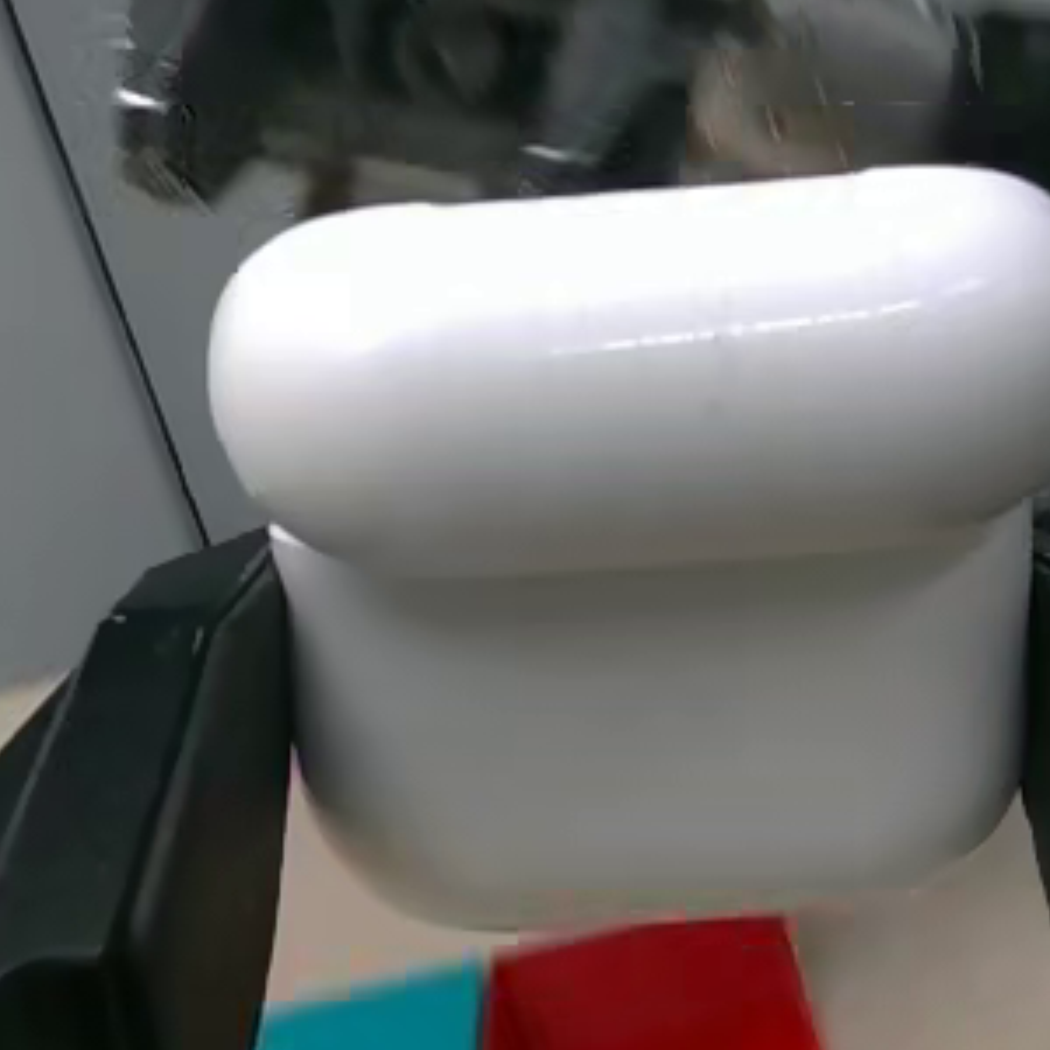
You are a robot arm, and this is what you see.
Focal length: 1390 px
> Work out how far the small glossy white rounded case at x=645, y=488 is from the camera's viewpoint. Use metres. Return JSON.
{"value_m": 0.077}
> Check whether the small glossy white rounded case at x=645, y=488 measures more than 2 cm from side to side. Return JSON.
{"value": true}
